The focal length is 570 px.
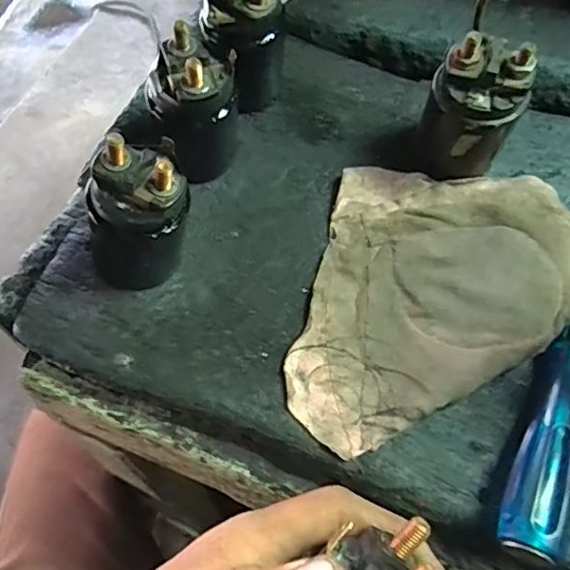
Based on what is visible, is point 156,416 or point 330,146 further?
point 330,146

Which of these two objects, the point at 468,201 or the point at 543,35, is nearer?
the point at 468,201

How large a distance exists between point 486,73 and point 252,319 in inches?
6.90

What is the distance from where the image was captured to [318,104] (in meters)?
0.38

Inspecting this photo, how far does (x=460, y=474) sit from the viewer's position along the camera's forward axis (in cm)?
27.9

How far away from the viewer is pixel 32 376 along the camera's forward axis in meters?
0.32

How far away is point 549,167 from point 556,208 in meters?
0.05

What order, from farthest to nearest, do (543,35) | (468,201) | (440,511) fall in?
(543,35) → (468,201) → (440,511)

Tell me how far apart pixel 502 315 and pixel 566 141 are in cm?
14.5

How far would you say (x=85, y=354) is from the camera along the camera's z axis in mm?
299

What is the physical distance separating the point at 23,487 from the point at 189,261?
0.35 meters

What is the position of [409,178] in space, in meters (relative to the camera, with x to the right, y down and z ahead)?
(0.075, -0.065, 0.351)

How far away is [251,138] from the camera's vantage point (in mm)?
368

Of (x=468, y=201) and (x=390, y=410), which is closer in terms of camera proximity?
(x=390, y=410)

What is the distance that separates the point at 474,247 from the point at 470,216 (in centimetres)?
2.6

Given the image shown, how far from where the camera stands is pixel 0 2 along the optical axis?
2.29 meters

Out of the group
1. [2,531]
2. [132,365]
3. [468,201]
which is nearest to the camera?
[132,365]

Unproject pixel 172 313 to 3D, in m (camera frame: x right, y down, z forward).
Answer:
(-0.063, 0.016, 0.315)

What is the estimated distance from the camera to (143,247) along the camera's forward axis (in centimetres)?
32.2

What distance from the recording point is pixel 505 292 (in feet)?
0.96

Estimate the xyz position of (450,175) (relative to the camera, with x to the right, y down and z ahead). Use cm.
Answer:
(9.8, -6.5, 34.3)

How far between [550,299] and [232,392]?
0.16 metres

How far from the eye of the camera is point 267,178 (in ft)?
1.17
